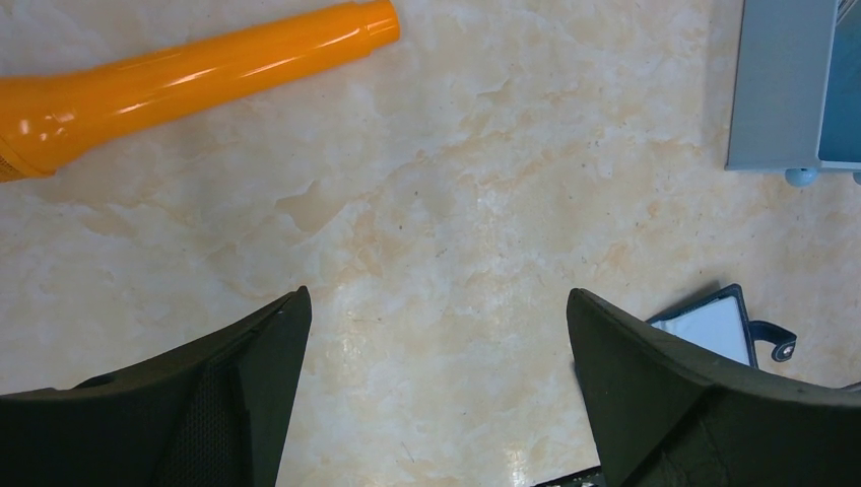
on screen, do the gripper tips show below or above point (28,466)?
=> Above.
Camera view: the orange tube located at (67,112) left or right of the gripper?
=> Left.
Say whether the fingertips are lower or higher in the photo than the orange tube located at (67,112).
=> Lower.
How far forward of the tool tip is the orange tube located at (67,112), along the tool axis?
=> 3.8 in.
